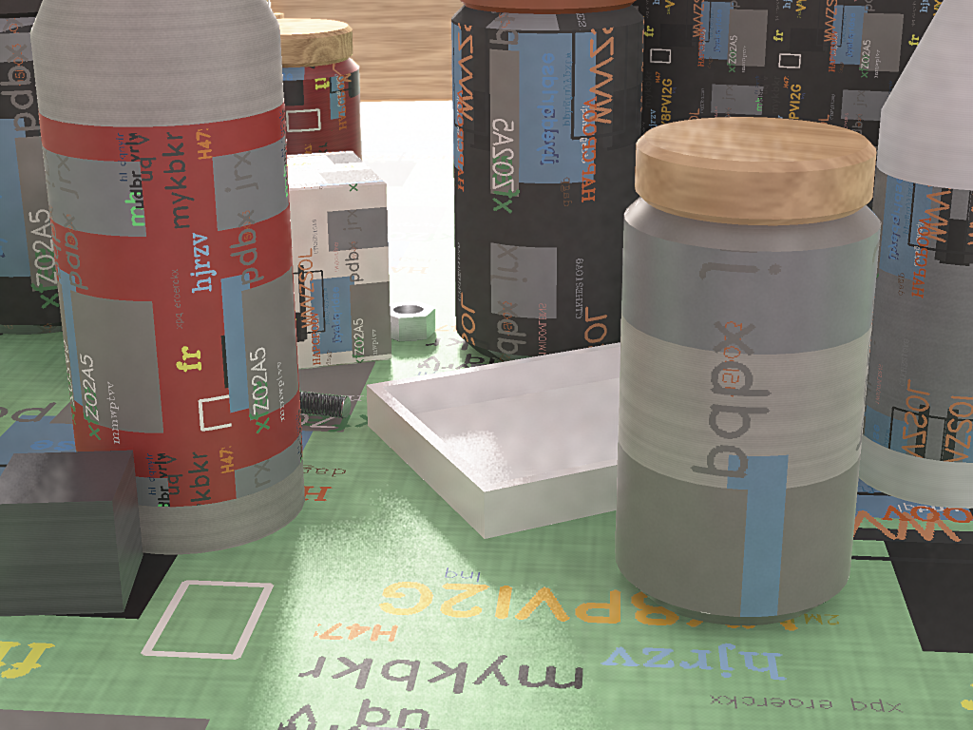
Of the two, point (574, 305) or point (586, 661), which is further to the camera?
point (574, 305)

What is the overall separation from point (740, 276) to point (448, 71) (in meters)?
1.919

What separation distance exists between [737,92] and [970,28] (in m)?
0.171

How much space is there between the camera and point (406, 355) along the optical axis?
22.75 inches

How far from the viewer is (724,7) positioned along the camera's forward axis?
1.871 ft

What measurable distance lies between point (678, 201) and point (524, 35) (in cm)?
18.7

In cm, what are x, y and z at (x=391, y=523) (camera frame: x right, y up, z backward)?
(-2.8, -4.7, -44.0)

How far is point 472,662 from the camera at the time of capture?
0.368 meters

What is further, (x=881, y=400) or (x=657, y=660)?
(x=881, y=400)

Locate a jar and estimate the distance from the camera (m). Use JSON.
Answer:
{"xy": [744, 365], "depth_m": 0.352}

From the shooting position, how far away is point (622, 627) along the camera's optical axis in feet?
1.255

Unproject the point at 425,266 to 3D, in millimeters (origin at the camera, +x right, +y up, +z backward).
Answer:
(-29, 46, -691)

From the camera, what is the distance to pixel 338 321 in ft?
1.839

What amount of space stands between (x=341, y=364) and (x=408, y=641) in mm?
206

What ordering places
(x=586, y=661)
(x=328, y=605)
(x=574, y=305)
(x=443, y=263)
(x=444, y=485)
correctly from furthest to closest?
(x=443, y=263)
(x=574, y=305)
(x=444, y=485)
(x=328, y=605)
(x=586, y=661)

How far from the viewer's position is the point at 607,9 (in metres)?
0.524

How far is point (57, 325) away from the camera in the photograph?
0.601 meters

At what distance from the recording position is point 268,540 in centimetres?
43.0
